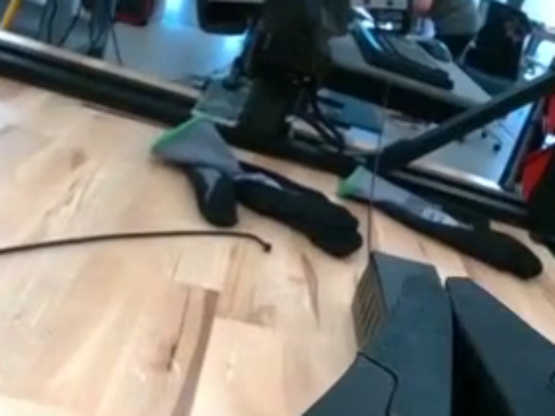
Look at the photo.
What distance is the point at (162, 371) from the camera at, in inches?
14.3 inches
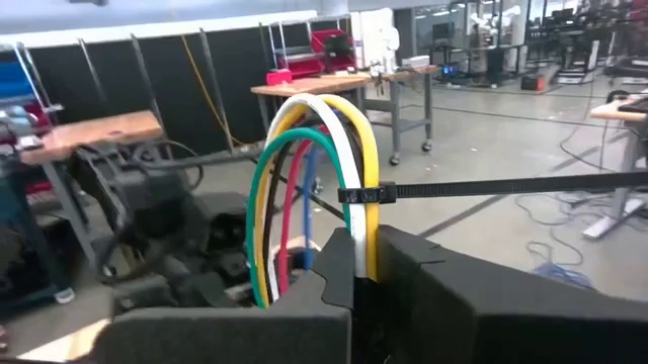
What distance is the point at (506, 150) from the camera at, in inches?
142.1 inches
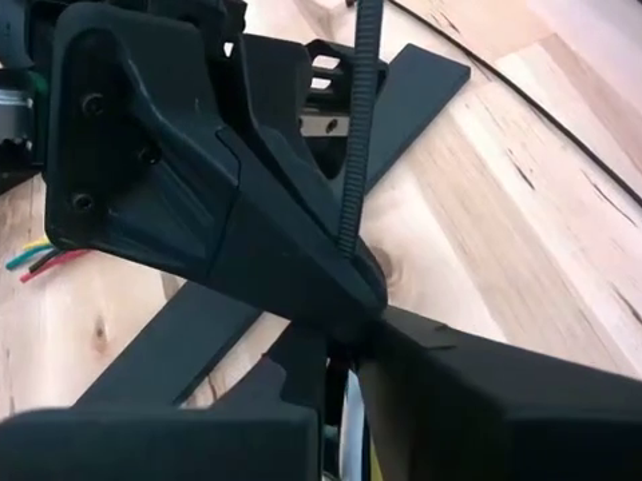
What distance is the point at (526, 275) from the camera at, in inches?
9.3 inches
